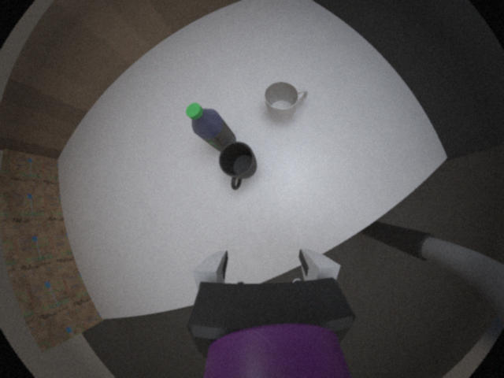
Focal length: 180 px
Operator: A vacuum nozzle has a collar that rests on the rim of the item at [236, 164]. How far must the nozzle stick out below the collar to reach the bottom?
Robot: 0.089 metres
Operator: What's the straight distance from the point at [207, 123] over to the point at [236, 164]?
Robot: 0.166 metres
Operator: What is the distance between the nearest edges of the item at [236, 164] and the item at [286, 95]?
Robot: 0.109 metres
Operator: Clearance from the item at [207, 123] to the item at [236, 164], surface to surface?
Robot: 0.021 metres
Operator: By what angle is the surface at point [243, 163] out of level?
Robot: 0 deg
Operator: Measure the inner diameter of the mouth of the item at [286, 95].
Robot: 0.080 metres
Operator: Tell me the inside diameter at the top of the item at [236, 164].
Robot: 0.072 metres
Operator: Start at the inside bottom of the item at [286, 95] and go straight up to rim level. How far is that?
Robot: 0.082 metres
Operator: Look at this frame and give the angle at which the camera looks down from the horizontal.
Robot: 80 deg
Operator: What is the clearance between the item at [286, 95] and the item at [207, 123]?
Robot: 0.108 metres
